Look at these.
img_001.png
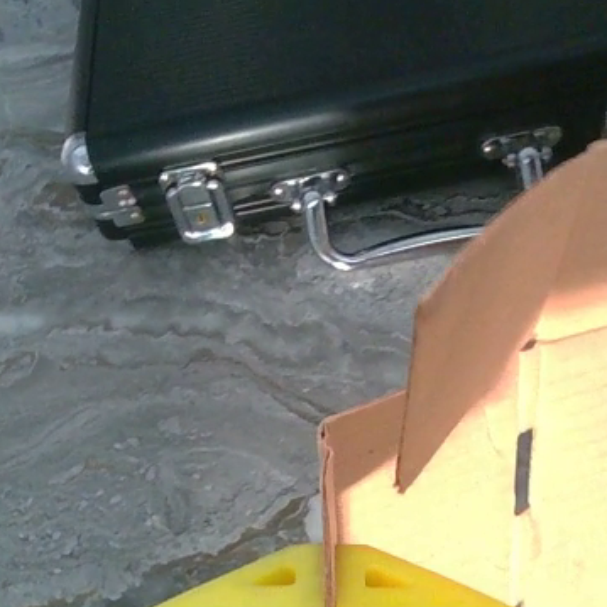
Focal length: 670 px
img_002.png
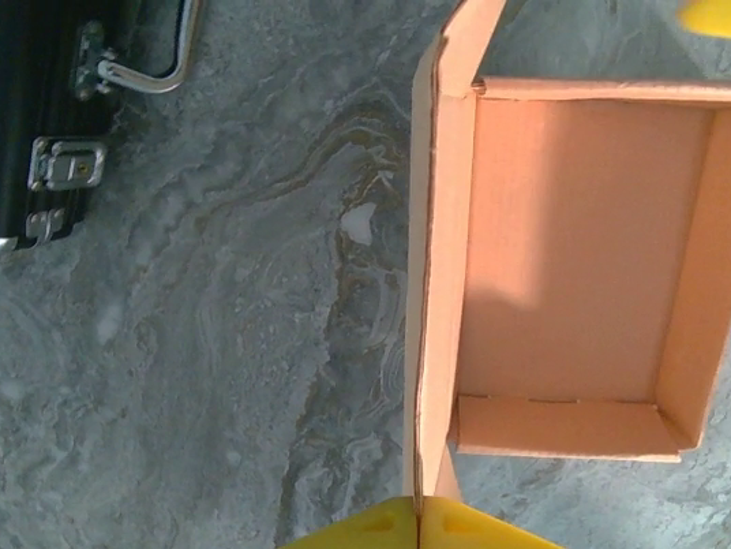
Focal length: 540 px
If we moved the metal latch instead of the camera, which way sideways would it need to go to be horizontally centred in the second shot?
right

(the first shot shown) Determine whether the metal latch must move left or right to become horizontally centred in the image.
right

